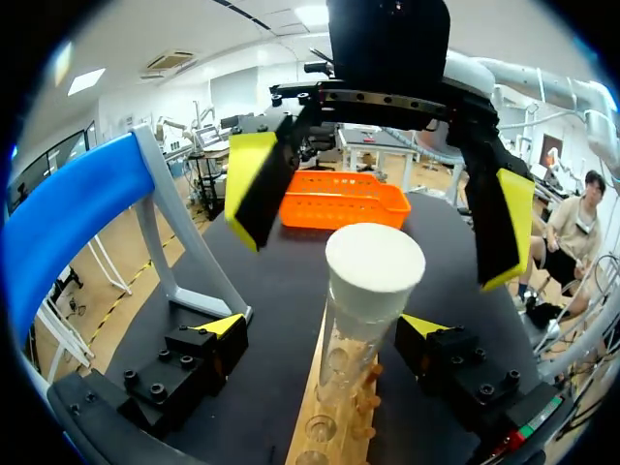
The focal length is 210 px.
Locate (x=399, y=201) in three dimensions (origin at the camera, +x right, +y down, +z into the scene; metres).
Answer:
(0.190, -0.096, 0.459)

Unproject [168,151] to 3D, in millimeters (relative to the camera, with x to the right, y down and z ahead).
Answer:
(-2540, -1519, 2488)

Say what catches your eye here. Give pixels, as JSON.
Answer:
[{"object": "test tube", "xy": [363, 340]}]

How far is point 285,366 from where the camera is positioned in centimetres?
21.2

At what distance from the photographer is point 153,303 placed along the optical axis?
268 millimetres

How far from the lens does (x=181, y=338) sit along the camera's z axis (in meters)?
0.057

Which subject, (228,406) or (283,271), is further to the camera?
(283,271)

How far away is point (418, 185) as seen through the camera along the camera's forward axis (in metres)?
2.791

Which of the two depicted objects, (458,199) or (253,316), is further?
(458,199)

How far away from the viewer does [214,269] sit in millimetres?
214

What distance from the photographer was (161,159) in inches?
5.61

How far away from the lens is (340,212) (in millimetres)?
410

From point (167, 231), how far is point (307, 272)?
92.80 inches

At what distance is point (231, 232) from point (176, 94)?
568.9cm

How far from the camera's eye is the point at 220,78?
3875 millimetres

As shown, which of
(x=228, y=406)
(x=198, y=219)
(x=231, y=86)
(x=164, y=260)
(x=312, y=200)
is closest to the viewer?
(x=228, y=406)

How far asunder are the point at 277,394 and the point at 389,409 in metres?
0.127

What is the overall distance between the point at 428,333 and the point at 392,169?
3921mm
